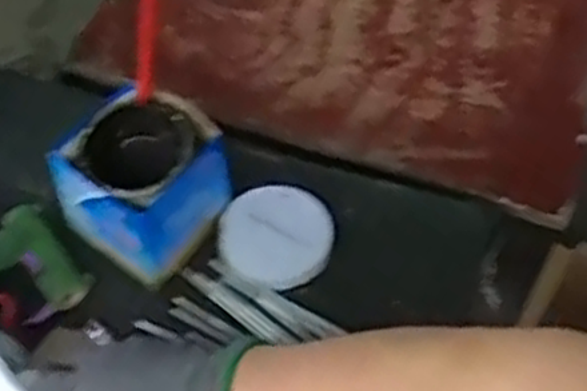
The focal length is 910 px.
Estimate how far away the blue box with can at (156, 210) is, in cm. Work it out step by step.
Edge pixels: (206, 116), (83, 239)
Real size ≈ 13.5 cm
Size in pixels = √((206 - 83)² + (239 - 116)²) = 174 px
Depth = focal length × real size / size in pixels = 910 × 13.5 / 174 = 70.6 cm
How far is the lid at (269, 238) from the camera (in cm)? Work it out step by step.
Edge pixels: (217, 238), (335, 238)
Real size ≈ 9.3 cm
Size in pixels = 335 - 217 = 118 px
Depth = focal length × real size / size in pixels = 910 × 9.3 / 118 = 71.7 cm
